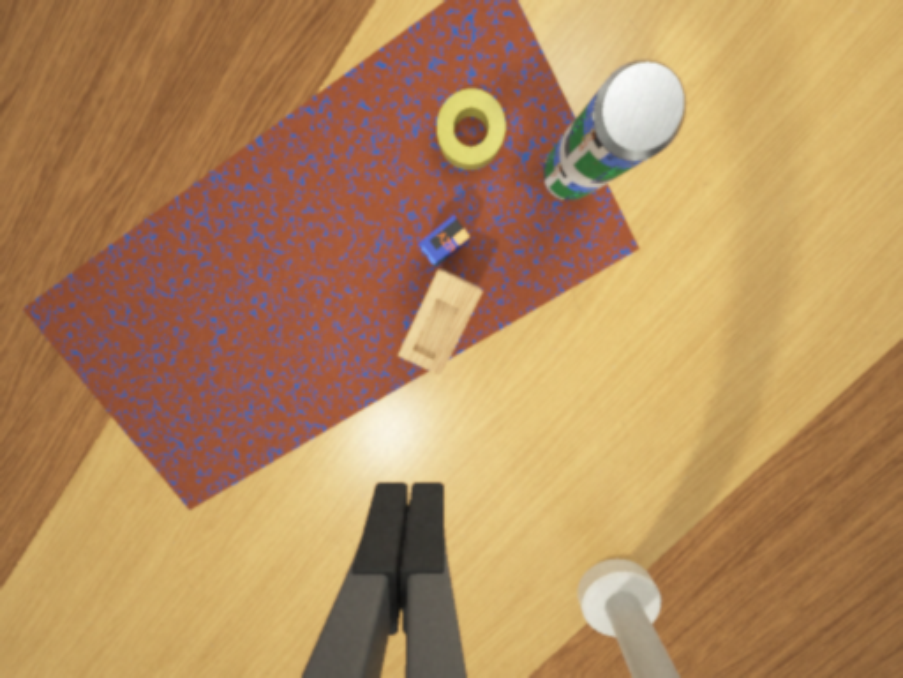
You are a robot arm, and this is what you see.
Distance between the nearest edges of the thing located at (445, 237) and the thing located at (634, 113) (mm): 89
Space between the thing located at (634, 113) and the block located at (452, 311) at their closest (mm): 111
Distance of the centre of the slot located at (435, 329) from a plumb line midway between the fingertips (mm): 25
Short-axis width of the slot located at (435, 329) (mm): 20
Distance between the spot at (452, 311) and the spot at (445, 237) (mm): 61
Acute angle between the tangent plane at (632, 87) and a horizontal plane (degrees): 0
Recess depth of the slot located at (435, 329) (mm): 7
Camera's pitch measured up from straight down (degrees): 11
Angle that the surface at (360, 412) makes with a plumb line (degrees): 89
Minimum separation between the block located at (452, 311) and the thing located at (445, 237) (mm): 6
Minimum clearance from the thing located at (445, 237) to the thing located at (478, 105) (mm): 50
